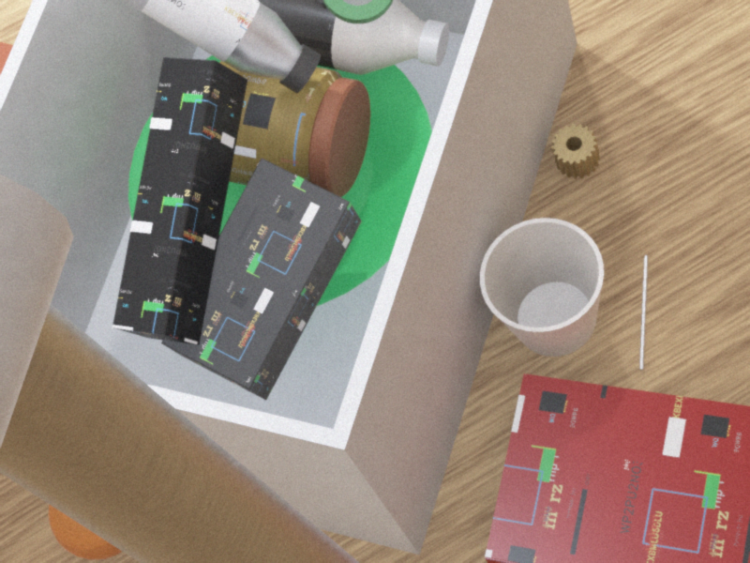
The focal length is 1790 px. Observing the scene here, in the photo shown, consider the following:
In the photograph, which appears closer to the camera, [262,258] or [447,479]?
[262,258]

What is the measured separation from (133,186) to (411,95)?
207mm

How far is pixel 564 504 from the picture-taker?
116.2 cm

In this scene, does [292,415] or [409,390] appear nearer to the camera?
[409,390]

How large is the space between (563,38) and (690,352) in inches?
9.69

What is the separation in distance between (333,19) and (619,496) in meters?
0.372

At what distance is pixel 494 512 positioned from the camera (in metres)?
1.170

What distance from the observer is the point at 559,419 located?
118.7cm

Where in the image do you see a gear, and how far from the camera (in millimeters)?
(576,151), 1260 millimeters

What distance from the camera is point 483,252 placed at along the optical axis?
1.190m

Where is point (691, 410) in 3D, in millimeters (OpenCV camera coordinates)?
(207, 84, 1170)

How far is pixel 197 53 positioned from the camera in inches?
54.66

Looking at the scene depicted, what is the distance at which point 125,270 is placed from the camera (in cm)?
110.7

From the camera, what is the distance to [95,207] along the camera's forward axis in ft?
4.216

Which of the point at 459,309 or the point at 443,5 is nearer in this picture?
the point at 459,309

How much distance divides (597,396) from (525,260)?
0.347ft

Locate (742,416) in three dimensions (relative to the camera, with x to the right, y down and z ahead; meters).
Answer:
(0.239, 0.087, 1.161)

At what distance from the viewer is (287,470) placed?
1.083 m
